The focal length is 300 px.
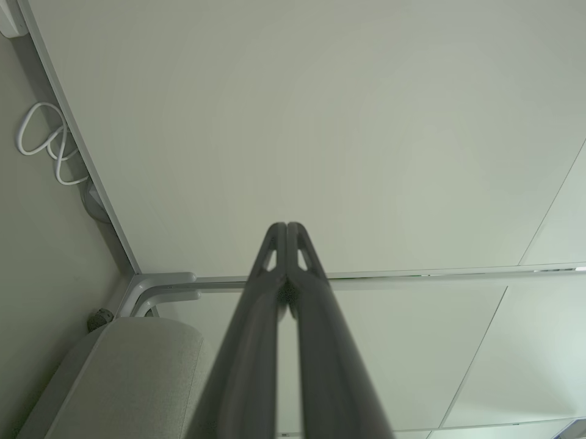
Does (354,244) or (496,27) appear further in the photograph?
(354,244)

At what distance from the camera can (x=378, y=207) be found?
2.541 feet

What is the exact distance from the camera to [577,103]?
612 millimetres

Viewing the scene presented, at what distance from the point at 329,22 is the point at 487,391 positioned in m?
1.584

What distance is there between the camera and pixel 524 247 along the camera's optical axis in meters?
0.857

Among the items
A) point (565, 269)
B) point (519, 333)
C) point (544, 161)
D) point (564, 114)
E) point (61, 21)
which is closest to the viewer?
point (61, 21)

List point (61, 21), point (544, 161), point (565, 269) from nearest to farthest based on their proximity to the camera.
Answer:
point (61, 21) < point (544, 161) < point (565, 269)

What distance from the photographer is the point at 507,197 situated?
0.754 meters

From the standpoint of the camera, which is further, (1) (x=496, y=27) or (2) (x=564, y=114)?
(2) (x=564, y=114)

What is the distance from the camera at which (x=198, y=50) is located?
562mm

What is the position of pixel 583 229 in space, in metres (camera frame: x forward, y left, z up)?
(0.819, -0.829, -0.030)

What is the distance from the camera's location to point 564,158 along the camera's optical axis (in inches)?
27.08

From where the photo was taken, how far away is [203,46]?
21.97 inches

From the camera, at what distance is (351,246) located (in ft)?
2.799

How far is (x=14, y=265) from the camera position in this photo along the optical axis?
568 mm

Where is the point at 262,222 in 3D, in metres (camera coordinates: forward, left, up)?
(0.801, 0.082, -0.007)

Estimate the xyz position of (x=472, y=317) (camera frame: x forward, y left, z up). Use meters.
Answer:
(1.012, -0.613, -0.337)

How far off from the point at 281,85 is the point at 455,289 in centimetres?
80.0

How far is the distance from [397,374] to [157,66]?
133.0cm

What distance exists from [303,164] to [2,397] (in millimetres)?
745

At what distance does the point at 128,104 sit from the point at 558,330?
5.015ft

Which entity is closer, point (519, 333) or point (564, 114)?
point (564, 114)

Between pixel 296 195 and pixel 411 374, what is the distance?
0.960m
